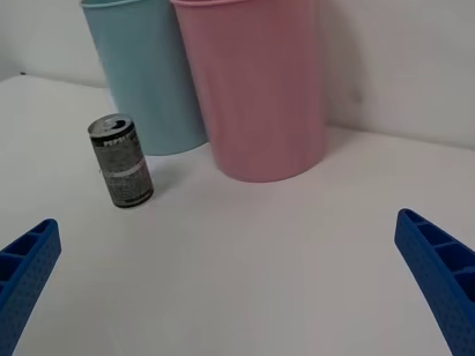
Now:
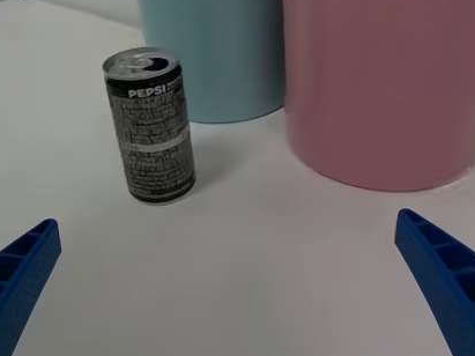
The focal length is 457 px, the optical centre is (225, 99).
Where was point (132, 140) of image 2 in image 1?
[110, 171]
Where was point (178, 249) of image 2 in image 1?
[143, 230]
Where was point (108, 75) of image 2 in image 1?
[91, 135]
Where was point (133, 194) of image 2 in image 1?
[114, 204]
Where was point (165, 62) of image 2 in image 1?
[124, 122]
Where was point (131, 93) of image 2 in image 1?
[105, 143]
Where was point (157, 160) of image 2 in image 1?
[126, 180]
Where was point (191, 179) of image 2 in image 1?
[150, 191]
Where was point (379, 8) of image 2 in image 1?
[234, 80]
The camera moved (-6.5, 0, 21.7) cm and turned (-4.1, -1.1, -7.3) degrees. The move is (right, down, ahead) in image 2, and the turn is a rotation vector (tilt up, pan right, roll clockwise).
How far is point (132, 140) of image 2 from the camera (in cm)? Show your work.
Same point in image 1: (110, 171)
Lens distortion: small
Without the rotation = (110, 171) rotated by (4.1, 1.1, 7.3) degrees = (114, 123)
Disparity in x = 114 - 132 = -18 px
Pixels from centre = 114 - 225 = -111 px
Depth = (focal length * move right - pixels from centre * move ahead) / disparity = (457 * (-6.5) - (-111) * 21.7) / (-18) = (-2970.5 - (-2408.7)) / (-18) = -561.8 / (-18) = 31.2 cm
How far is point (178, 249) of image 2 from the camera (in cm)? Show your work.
Same point in image 1: (143, 230)
Lens distortion: small
Without the rotation = (143, 230) rotated by (4.1, 1.1, 7.3) degrees = (140, 184)
Disparity in y = 184 - 249 = -65 px
Pixels from centre = 184 - 99 = 85 px
Depth = (focal length * move down - pixels from centre * move ahead) / disparity = (457 * 0 - 85 * 21.7) / (-65) = (0 - 1844.5) / (-65) = -1844.5 / (-65) = 28.4 cm
